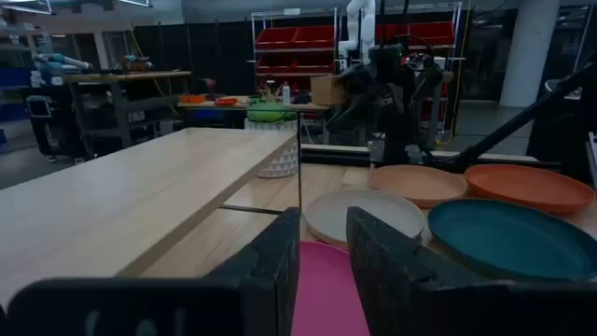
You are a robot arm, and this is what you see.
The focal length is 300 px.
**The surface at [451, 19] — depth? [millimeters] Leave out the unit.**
3687

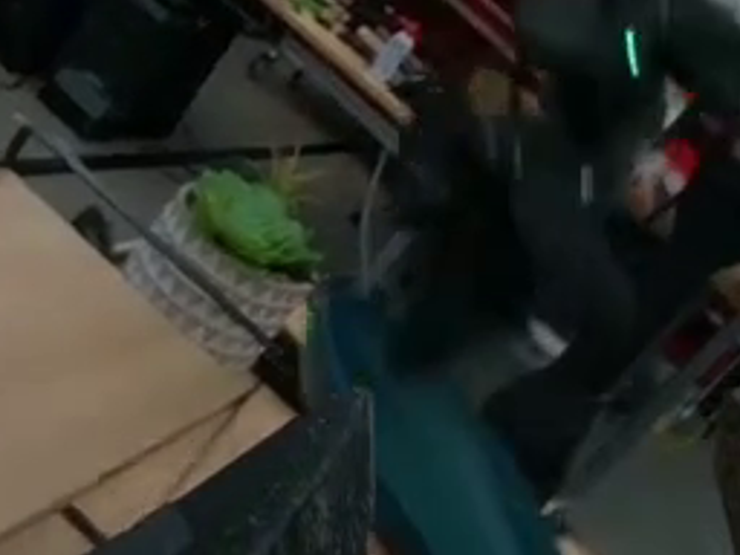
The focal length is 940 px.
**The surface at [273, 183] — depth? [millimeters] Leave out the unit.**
758

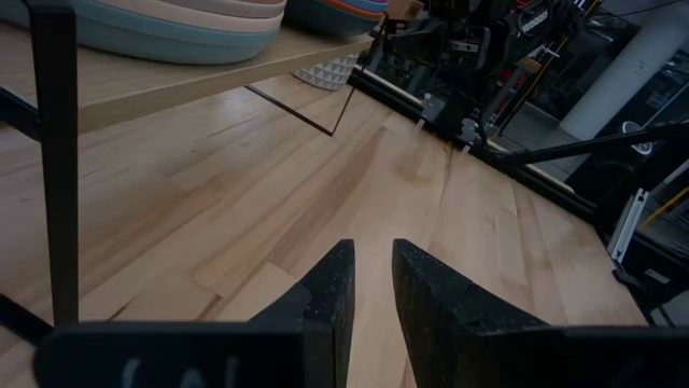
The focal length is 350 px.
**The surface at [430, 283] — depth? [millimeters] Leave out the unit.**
74

